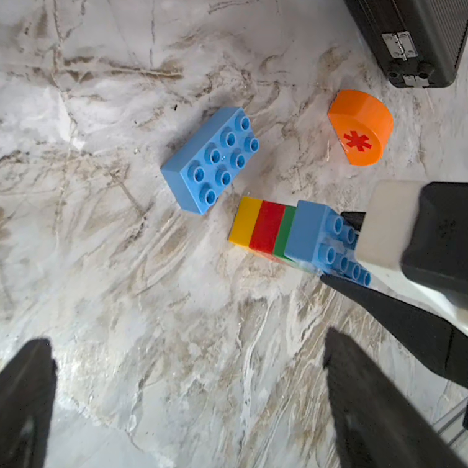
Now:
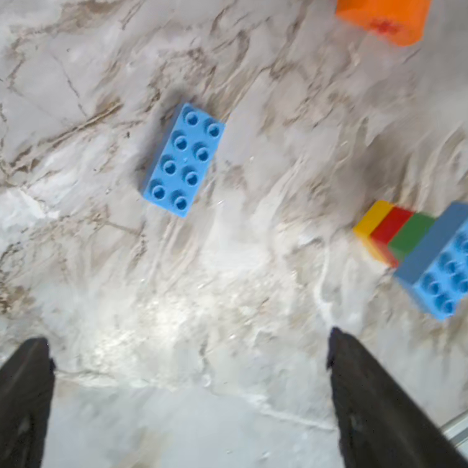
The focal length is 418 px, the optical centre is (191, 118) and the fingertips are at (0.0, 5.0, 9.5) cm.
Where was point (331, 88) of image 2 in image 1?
[309, 168]
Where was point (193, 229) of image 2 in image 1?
[186, 236]
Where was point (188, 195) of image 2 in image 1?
[215, 193]
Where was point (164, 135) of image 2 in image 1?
[207, 127]
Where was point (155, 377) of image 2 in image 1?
[86, 400]
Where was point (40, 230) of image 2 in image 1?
[56, 152]
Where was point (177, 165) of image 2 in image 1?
[218, 159]
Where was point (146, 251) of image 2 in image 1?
[140, 236]
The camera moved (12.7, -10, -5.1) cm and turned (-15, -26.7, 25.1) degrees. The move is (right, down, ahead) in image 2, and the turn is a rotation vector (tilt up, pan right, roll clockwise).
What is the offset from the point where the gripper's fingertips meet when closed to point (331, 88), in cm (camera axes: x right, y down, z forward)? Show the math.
Match in image 1: (309, 168)
Lens distortion: small
With the camera's turn undone = (309, 168) rotated by (15, 26.7, -25.1) degrees = (561, -69)
Shift in x = 561 - 331 = 230 px
Pixels from centre = 561 - 191 = 370 px
Depth = (focal length * move right - pixels from centre * move ahead) / shift = (418 * 12.7 - 370 * (-5.1)) / 230 = (5308.6 - (-1887)) / 230 = 7195.6 / 230 = 31.3 cm
Right of the camera = (x - centre x) * depth / focal length = (331 - 191) * 31.3 / 418 = 10.5 cm
Down from the camera = (y - centre y) * depth / focal length = (88 - 118) * 31.3 / 418 = -2.2 cm
From the fingertips = (right, down, depth) - fingertips = (10.5, -2.2, 31.3) - (0.0, 5.0, 9.5) = (10.5, -7.2, 21.8) cm
Would the fingertips close on that exact spot? no
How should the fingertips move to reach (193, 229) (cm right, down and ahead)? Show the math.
Match in image 1: (186, 236)
Lens distortion: small
With the camera's turn undone = (186, 236) rotated by (15, 26.7, -25.1) degrees = (419, 77)
Shift in x = 419 - 193 = 226 px
Pixels from centre = 419 - 191 = 228 px
Depth = (focal length * move right - pixels from centre * move ahead) / shift = (418 * 12.7 - 228 * (-5.1)) / 226 = (5308.6 - (-1162.8)) / 226 = 6471.4 / 226 = 28.6 cm
Right of the camera: about 0.2 cm
Down from the camera: about 7.1 cm
From the fingertips = (right, down, depth) - fingertips = (0.2, 7.1, 28.6) - (0.0, 5.0, 9.5) = (0.2, 2.1, 19.1) cm
Would the fingertips close on that exact spot? no
